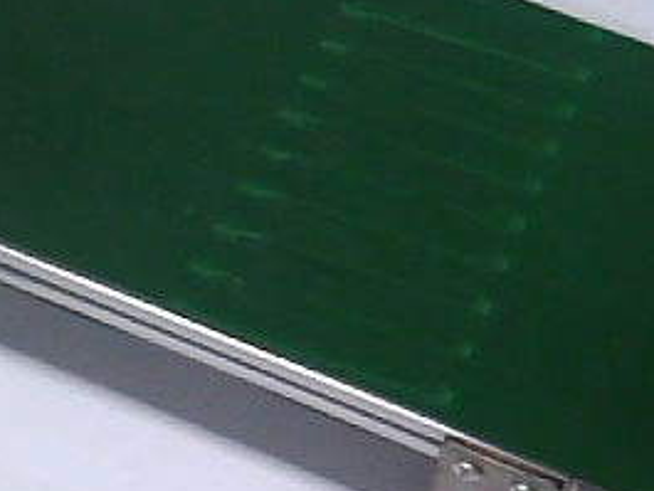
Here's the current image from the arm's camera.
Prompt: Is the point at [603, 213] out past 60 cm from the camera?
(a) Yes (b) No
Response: b

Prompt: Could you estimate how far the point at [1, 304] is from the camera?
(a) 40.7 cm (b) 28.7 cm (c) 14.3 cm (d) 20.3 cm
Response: a

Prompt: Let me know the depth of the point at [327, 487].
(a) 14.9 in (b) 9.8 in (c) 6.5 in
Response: a

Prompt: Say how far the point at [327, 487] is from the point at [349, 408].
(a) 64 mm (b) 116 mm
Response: a

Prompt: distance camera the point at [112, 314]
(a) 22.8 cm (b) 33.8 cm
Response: b

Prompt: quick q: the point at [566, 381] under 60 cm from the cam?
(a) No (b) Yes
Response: b

